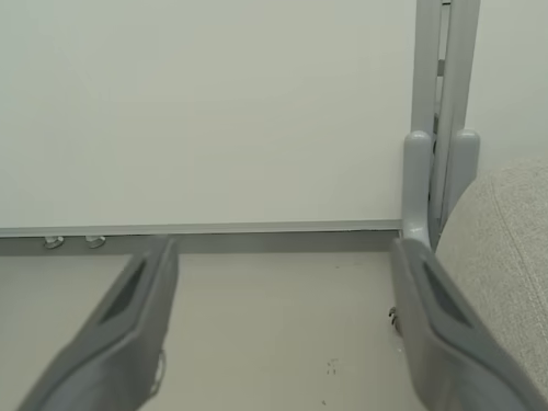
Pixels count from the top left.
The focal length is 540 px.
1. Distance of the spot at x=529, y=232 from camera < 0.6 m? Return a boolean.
True
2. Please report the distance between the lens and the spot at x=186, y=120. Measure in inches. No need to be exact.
33 in
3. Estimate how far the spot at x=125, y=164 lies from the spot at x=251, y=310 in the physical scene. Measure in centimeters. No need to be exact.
31 cm
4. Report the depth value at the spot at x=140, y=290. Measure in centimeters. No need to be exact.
9 cm
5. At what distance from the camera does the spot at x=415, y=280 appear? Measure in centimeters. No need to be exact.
10 cm
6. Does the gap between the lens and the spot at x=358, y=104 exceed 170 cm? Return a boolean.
False
